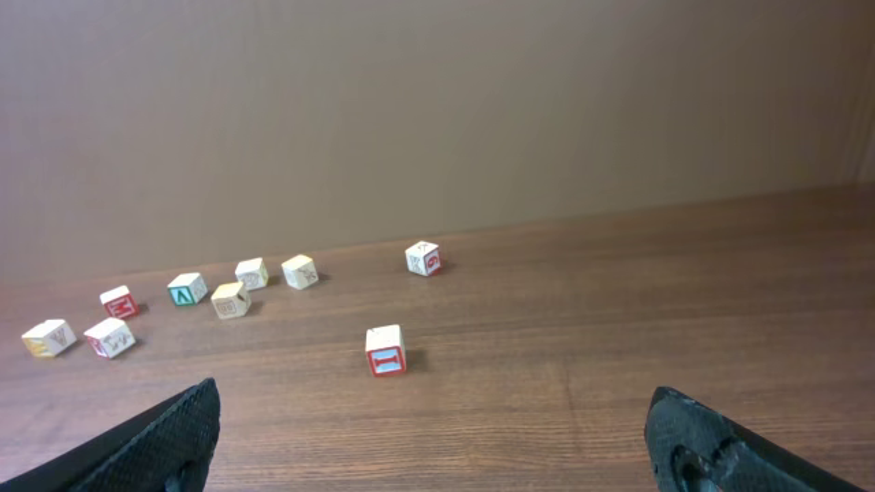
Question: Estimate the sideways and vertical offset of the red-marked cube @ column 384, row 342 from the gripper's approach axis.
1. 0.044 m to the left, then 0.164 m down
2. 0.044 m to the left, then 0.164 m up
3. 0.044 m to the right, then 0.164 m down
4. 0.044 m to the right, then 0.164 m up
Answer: 1. 0.044 m to the left, then 0.164 m down

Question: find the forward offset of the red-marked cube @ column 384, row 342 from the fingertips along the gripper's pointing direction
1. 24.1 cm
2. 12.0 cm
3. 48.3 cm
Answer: 1. 24.1 cm

